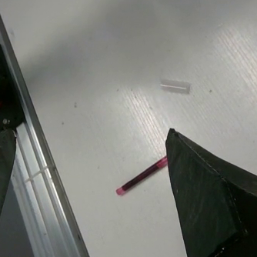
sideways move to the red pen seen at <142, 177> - right: 65mm
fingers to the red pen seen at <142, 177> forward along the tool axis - 111mm
